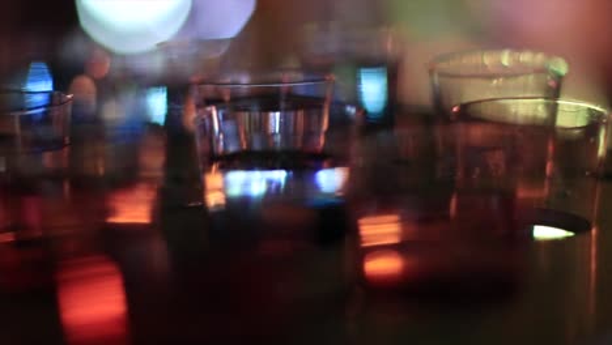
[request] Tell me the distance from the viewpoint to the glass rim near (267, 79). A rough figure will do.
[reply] The glass rim near (267, 79) sits about 0.60 metres away.
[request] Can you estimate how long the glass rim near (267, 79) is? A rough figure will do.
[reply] That's around 0.06 metres.
